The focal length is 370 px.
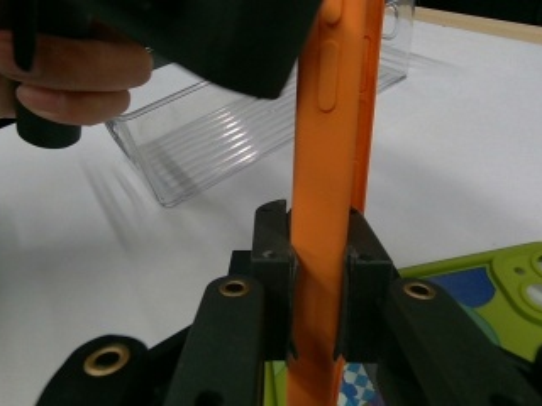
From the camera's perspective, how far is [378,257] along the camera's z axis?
7.3 cm

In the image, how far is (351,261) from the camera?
74 millimetres

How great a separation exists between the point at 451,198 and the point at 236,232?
0.131m

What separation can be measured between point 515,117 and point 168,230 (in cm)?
25.9

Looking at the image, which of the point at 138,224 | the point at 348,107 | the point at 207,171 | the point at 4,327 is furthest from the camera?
the point at 207,171

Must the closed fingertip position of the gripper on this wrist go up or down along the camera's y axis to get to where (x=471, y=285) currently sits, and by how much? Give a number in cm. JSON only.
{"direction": "down", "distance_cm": 3.0}

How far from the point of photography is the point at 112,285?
213 millimetres

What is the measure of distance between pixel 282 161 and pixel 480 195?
0.130 meters

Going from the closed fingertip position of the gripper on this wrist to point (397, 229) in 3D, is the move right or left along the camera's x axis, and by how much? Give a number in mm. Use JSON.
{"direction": "right", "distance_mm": 63}

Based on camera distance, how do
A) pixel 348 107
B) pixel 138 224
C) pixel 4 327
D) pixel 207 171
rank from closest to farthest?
1. pixel 348 107
2. pixel 4 327
3. pixel 138 224
4. pixel 207 171

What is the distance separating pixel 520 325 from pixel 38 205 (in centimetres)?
31.6

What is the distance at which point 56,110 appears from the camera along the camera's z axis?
0.469 feet

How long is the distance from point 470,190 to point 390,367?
0.185m

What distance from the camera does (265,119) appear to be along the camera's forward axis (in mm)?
310

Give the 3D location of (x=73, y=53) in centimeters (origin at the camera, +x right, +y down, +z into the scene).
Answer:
(-7.1, -5.4, 13.1)

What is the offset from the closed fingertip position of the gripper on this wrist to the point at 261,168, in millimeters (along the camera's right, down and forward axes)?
(-15, -32, 157)

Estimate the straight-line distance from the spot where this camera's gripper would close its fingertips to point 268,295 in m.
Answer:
0.042

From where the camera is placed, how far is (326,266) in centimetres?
7.6

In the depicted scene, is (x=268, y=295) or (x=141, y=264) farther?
(x=141, y=264)

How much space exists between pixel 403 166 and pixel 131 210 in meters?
0.191

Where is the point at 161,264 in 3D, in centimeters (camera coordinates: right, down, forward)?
(-6.5, 3.7, 21.8)

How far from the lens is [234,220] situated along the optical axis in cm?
23.5

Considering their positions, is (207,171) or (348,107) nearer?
(348,107)

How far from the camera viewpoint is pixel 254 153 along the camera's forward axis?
28.5 centimetres

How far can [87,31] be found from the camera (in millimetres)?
138

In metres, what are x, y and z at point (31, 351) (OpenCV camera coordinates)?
(-0.126, 0.078, 0.191)
